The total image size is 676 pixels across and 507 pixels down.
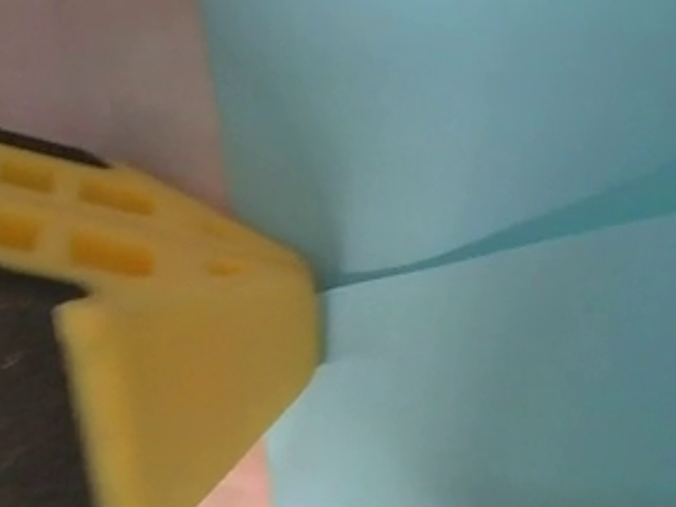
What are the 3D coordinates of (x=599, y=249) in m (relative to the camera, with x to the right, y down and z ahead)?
(0.028, 0.000, 0.104)

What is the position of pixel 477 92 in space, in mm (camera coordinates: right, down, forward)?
(16, -19, 112)

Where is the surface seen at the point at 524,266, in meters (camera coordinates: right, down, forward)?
(0.021, 0.002, 0.109)

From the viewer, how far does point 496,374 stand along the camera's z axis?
112mm

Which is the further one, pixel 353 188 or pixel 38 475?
pixel 353 188

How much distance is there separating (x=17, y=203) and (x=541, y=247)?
0.195 feet

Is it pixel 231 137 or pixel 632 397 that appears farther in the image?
pixel 231 137

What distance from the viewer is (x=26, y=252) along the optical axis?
0.095 meters

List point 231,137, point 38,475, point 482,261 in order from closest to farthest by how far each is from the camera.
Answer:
point 38,475
point 482,261
point 231,137

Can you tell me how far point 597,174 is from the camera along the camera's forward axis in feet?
0.342

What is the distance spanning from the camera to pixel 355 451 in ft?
0.408

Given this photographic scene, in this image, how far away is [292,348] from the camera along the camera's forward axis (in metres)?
0.117

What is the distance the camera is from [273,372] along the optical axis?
4.50 inches

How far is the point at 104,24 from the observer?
14.9 cm

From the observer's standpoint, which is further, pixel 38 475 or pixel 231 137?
pixel 231 137

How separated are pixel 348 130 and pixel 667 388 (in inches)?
1.98

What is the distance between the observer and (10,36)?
0.539 ft

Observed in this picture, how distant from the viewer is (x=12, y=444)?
0.090 m

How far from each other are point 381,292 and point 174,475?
0.036m

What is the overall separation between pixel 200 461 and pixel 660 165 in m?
0.060

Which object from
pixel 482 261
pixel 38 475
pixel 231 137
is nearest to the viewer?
pixel 38 475

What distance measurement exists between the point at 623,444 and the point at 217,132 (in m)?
0.071

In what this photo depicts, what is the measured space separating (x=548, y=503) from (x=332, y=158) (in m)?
0.051
